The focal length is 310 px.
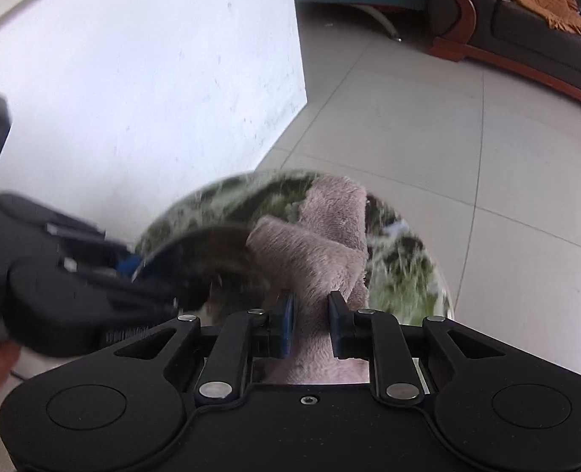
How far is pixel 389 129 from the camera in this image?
1065 millimetres

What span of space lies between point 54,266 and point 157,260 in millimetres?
84

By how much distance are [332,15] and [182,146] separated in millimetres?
1644

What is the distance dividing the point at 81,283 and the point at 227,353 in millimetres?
93

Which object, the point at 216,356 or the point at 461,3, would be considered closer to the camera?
the point at 216,356

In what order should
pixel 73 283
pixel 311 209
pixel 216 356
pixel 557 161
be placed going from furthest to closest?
pixel 557 161, pixel 311 209, pixel 73 283, pixel 216 356

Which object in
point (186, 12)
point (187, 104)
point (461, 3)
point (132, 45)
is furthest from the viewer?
point (461, 3)

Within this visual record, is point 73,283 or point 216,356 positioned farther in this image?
point 73,283

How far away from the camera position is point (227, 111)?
79.7cm

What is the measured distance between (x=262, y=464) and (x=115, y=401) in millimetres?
32

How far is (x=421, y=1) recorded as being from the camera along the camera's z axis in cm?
120.1

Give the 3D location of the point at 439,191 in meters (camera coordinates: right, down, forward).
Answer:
(0.464, -0.137, 0.901)

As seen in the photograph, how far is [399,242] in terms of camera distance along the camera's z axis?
0.254 m

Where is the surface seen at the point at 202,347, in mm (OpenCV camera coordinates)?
(-27, 34, 90)

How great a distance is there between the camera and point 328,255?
15.1cm

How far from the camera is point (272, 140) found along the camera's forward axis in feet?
3.491

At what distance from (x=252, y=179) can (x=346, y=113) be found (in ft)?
3.136

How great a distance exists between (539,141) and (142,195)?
1.408 m

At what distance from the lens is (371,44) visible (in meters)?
1.432

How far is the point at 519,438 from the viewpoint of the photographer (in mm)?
36

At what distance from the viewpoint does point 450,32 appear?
118.9 cm

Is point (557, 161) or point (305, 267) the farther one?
point (557, 161)

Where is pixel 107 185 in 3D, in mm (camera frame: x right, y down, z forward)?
(-361, -95, 544)
